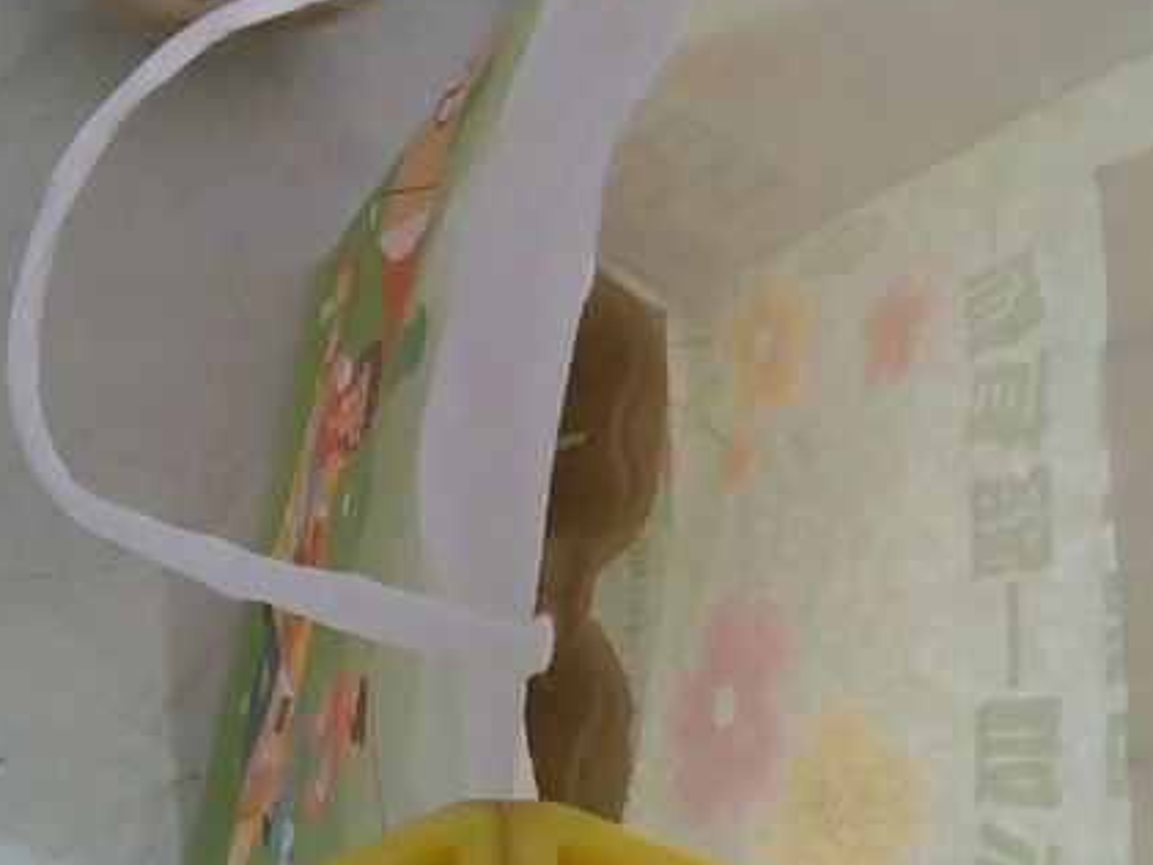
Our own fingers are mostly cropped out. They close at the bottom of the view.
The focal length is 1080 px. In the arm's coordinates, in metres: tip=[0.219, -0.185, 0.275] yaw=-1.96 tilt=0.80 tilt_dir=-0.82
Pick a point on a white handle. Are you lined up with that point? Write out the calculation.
White handle: at (487, 643)
Going straight down, the gripper lands at: (165, 772)
Offset right in the picture ≈ 0.000 m
Offset up in the picture ≈ 0.019 m
Picture right, in the arm's axes = (cos(yaw), sin(yaw)) = (cos(-1.96), sin(-1.96)) = (-0.379, -0.925)
Picture up, in the arm's axes = (-sin(yaw), cos(yaw)) = (0.925, -0.379)
Move = offset right × picture right + offset up × picture up = 0.000 × (-0.379, -0.925) + 0.019 × (0.925, -0.379) = (0.018, -0.007) m
New position = tip + move = (0.219, -0.185) + (0.018, -0.007) = (0.237, -0.192) m
Distance to move = √(0.018² + (-0.007)²) = 0.019 m
Lined up (within 0.02 m)? 0.019 < 0.02, so yes
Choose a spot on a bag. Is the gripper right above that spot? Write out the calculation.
Bag: at (1003, 259)
Going straight down, the gripper lands at: (165, 772)
Offset right in the picture ≈ 0.158 m
Offset up in the picture ≈ 0.116 m
Picture right, in the arm's axes = (cos(yaw), sin(yaw)) = (cos(-1.96), sin(-1.96)) = (-0.379, -0.925)
Picture up, in the arm's axes = (-sin(yaw), cos(yaw)) = (0.925, -0.379)
Move = offset right × picture right + offset up × picture up = 0.158 × (-0.379, -0.925) + 0.116 × (0.925, -0.379) = (0.047, -0.190) m
New position = tip + move = (0.219, -0.185) + (0.047, -0.190) = (0.266, -0.375) m
Distance to move = √(0.047² + (-0.190)²) = 0.196 m
Lined up (within 0.02 m)? 0.196 ≥ 0.02, so no
